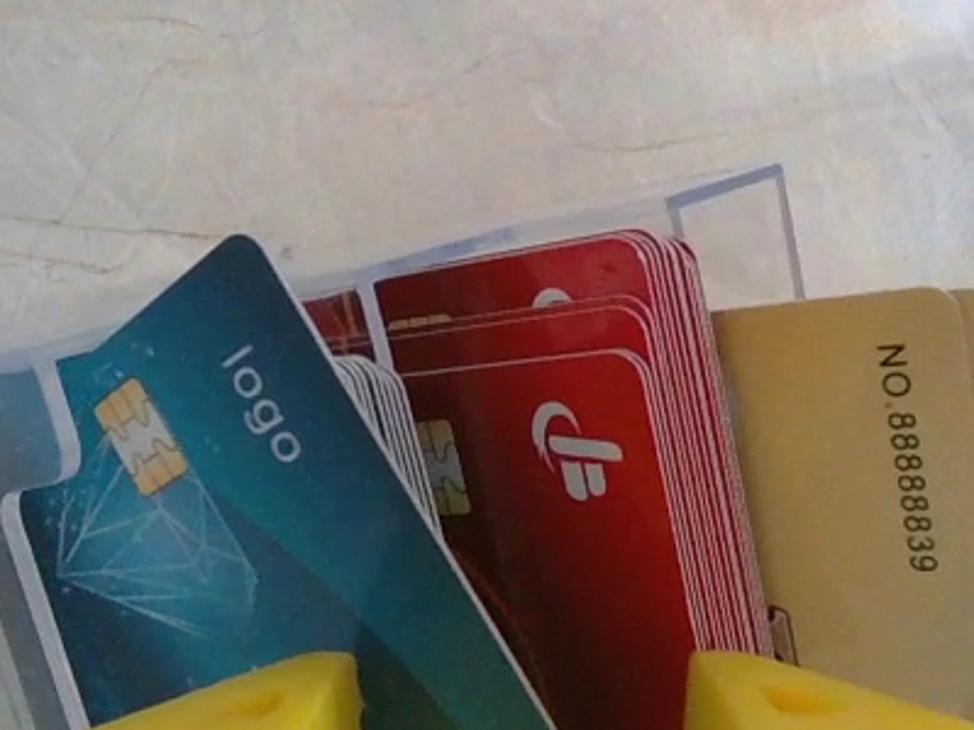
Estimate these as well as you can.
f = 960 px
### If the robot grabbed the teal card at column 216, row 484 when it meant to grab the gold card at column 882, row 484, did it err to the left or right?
left

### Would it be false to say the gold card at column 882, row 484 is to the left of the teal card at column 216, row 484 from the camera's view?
yes

